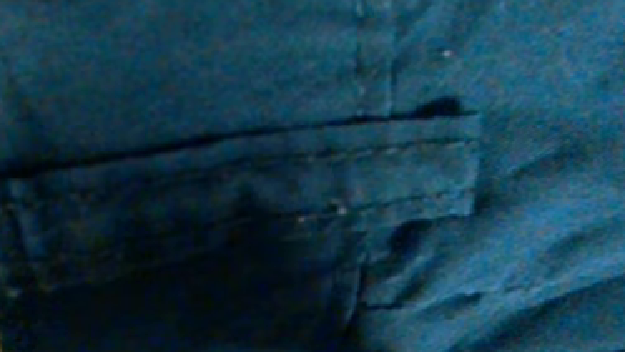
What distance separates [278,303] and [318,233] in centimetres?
1.5

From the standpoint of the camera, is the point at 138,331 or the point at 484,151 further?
the point at 484,151

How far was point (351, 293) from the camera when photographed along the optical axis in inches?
4.15

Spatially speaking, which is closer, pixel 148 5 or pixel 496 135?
pixel 148 5

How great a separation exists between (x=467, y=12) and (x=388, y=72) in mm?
21

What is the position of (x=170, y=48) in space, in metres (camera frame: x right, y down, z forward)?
(-0.023, -0.021, 0.088)

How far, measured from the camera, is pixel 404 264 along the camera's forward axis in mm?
108

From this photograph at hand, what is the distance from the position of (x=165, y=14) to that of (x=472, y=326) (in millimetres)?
87

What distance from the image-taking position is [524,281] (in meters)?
0.12

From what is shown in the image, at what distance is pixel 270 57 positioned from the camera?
0.09 metres

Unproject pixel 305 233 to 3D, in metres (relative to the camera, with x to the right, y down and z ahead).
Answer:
(-0.002, 0.011, 0.100)

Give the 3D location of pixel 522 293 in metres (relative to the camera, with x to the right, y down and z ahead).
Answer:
(0.045, 0.025, 0.119)

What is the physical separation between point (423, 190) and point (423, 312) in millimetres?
26

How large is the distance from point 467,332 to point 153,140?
76 millimetres

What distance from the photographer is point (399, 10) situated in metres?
0.10

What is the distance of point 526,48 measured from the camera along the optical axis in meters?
0.12

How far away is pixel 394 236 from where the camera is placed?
107 mm

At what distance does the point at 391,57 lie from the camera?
10.5 centimetres

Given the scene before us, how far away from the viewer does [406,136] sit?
0.343 ft

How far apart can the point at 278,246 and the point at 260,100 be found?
27 mm

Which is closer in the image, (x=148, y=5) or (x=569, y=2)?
(x=148, y=5)
